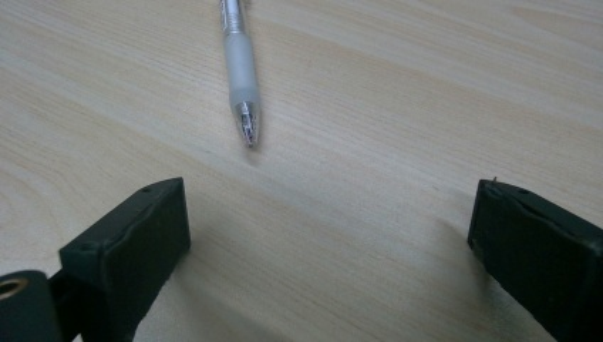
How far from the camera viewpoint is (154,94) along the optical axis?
0.130 m

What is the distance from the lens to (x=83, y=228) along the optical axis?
104 mm

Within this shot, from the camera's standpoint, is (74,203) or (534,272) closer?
(534,272)

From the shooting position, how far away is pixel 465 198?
10.9 centimetres

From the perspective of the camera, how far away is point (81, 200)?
0.108m

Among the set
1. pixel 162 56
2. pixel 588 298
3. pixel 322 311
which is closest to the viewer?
pixel 588 298

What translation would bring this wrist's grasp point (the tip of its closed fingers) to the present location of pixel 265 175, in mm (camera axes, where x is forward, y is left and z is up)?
(1, 22, 5)

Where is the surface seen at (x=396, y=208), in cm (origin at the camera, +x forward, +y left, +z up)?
(10.7, -3.3, -1.3)

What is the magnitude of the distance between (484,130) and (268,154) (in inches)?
3.39

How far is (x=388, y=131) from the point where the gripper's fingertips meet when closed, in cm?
3.5

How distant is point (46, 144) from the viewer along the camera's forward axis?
119 mm

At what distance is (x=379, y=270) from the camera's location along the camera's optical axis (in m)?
0.098

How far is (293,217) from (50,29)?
0.153 m

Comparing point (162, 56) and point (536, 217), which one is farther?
point (162, 56)

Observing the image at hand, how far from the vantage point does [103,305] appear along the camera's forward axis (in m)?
0.055

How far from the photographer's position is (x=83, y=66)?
13.8 cm

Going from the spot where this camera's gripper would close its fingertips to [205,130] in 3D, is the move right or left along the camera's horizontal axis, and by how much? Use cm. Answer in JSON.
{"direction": "left", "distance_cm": 4.7}

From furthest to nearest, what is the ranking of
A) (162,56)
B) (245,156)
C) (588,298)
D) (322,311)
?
1. (162,56)
2. (245,156)
3. (322,311)
4. (588,298)

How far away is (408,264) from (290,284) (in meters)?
0.038

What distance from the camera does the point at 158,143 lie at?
119 mm

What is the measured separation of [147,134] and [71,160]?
28mm

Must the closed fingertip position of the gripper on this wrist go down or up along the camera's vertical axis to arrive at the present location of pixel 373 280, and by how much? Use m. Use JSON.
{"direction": "down", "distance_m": 0.028}

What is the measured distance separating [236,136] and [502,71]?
0.120 m

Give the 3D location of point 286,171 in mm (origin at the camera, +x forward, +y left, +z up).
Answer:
(114, 5, 0)

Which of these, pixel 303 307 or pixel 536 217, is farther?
pixel 303 307

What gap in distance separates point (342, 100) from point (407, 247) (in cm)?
6.3

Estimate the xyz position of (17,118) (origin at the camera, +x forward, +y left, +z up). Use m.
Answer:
(0.125, 0.115, 0.021)
